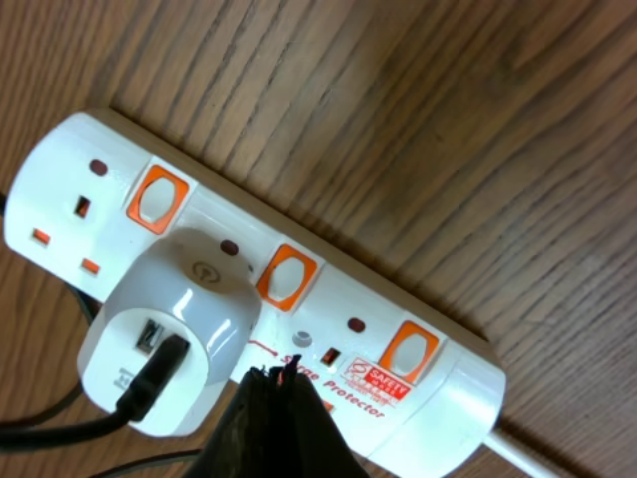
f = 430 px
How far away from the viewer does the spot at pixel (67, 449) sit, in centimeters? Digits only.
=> 23.8
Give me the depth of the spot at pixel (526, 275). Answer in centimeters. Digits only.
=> 17.3
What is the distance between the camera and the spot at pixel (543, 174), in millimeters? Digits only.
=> 158
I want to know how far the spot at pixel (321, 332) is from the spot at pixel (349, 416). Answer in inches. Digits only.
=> 1.7
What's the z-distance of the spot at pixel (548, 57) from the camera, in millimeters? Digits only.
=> 145
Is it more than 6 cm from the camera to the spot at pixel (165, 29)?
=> Yes
